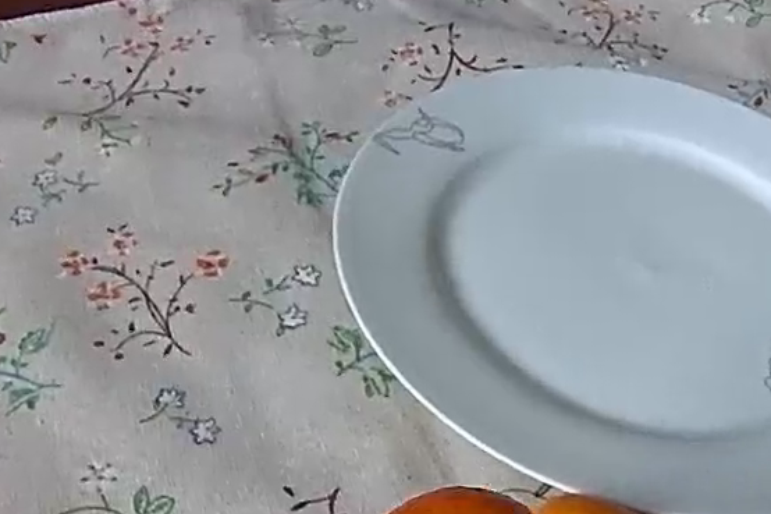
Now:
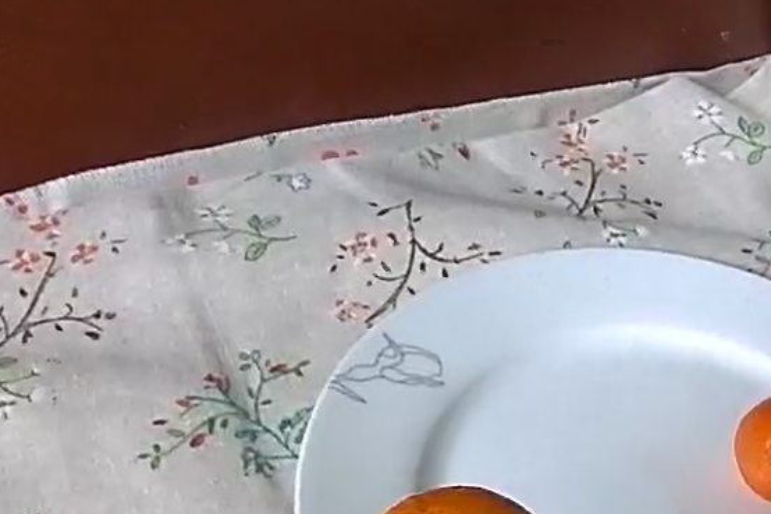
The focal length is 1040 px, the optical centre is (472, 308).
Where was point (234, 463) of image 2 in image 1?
[290, 195]
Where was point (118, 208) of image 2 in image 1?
[213, 13]
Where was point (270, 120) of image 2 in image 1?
out of view
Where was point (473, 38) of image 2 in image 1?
out of view
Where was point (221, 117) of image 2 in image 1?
out of view
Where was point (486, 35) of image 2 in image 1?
out of view
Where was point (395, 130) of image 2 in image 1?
out of view
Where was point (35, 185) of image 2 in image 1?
out of view
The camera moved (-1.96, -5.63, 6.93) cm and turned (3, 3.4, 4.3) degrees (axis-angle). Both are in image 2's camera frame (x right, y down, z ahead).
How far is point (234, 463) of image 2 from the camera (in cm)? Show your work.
In image 1: (290, 195)
Lens distortion: small
Without the rotation = (290, 195) rotated by (-3, -3.4, -4.3) degrees = (221, 265)
Parallax in y = 265 - 463 = -198 px
Pixels from centre = 265 - 308 = -43 px
Depth = (focal length * move down - pixels from centre * move ahead) / parallax = (1040 * (-5.63) - (-43) * 6.93) / (-198) = (-5855.2 - (-297.99)) / (-198) = -5557.21 / (-198) = 28.1 cm
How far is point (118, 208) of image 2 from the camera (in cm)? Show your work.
In image 1: (213, 13)
Lens distortion: too large to triangulate
Depth ≈ 33.2 cm
